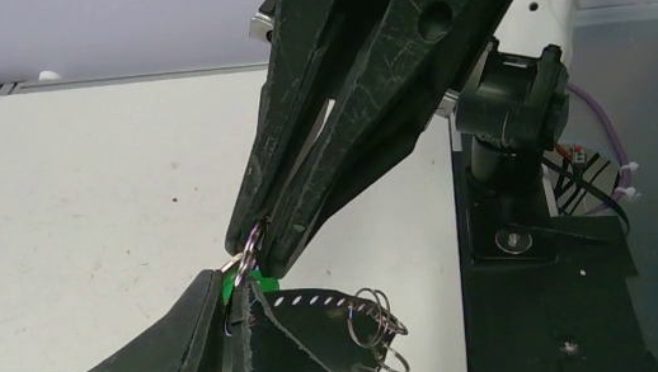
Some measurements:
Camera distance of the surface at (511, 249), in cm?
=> 51.1cm
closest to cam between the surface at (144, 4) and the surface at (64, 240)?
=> The surface at (64, 240)
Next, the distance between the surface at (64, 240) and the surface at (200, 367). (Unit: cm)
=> 58.5cm
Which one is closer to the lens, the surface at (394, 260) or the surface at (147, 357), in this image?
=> The surface at (147, 357)
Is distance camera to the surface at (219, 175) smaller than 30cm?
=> Nope
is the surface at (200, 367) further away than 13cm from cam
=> Nope
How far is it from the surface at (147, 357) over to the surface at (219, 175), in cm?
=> 56.4cm
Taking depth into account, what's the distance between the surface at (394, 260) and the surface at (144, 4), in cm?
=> 54.2cm
